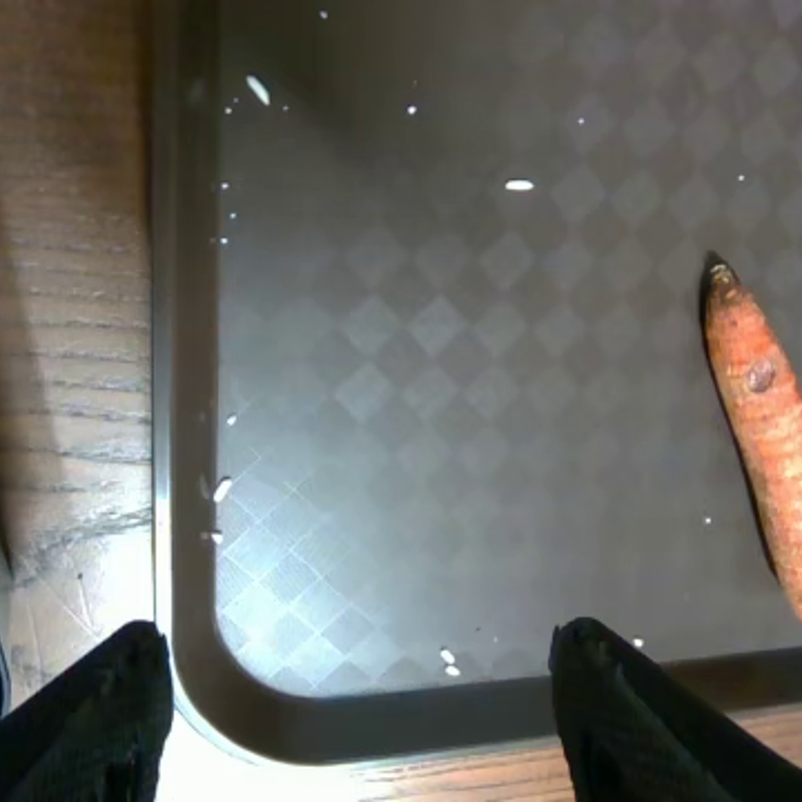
Determine whether the gripper is lined up with the black tray at x=431, y=370 to a tolerance of 10 mm. no
Give the straight-line distance between the carrot stick and the tool tip. I need it in millimeters. 168 mm
What advance is still needed to bring the fingertips level with the black tray at x=431, y=370, in millimeters? 105 mm
